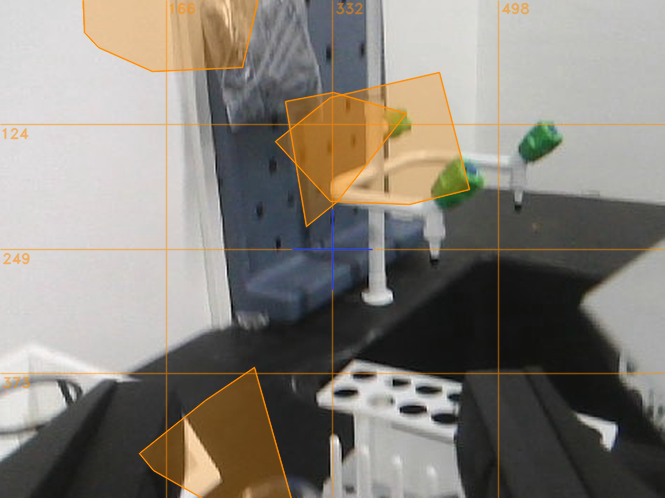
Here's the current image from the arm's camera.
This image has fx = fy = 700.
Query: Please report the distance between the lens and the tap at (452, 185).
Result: 74.3 centimetres
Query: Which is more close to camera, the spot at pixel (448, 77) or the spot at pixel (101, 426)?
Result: the spot at pixel (101, 426)
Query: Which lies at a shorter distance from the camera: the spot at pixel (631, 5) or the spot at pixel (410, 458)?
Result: the spot at pixel (410, 458)
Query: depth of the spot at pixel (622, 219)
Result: 133.9 centimetres
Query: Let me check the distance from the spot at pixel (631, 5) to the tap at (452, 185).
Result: 85.2 centimetres
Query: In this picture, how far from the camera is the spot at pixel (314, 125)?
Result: 104.1 centimetres
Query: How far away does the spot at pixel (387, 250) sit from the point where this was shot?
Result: 110.4 centimetres
